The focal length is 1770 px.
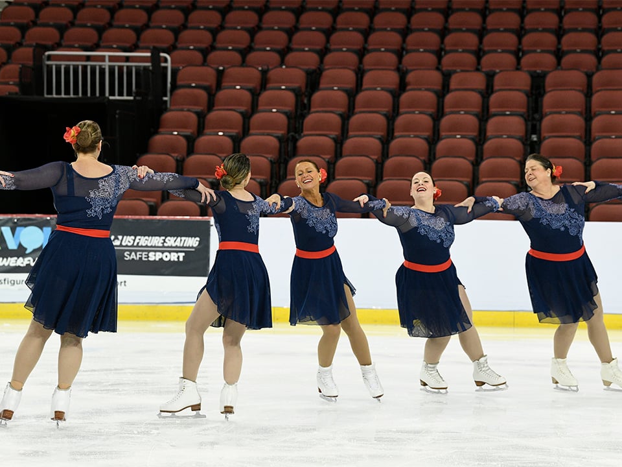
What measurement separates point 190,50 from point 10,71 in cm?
269

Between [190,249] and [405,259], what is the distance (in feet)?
24.3

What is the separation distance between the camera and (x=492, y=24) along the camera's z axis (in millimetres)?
25926

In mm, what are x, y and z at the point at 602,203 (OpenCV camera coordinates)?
(3038, -307, 18471)

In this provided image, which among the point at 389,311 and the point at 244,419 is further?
the point at 389,311

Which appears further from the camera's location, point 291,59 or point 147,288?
point 291,59

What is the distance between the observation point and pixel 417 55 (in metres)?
24.6

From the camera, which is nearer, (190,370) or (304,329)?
(190,370)

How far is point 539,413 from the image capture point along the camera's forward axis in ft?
30.5

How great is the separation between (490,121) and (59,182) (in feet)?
45.2

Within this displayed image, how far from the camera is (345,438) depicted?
7.96 metres

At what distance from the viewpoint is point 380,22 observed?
26.4m

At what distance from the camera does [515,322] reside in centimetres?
1754

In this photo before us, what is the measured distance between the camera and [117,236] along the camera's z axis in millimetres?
18024

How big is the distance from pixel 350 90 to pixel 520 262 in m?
6.33

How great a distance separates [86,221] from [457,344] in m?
7.70

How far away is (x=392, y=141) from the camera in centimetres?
2104

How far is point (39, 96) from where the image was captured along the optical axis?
22687 mm

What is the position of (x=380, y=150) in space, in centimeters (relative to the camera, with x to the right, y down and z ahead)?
(82, -98, 2095)

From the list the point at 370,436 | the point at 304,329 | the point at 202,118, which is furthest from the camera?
the point at 202,118

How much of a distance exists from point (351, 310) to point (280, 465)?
3.24 m

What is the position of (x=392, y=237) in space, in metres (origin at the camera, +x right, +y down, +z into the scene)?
(0.81, 0.04, 17.72)

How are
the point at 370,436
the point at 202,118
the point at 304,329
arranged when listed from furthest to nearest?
the point at 202,118 → the point at 304,329 → the point at 370,436
